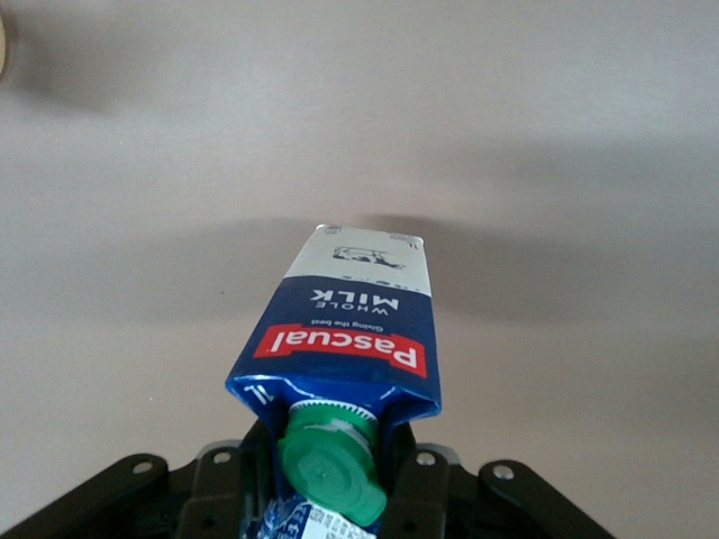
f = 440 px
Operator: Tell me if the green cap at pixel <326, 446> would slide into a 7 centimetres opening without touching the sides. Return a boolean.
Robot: true
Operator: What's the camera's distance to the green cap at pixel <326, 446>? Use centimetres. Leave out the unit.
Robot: 12.5
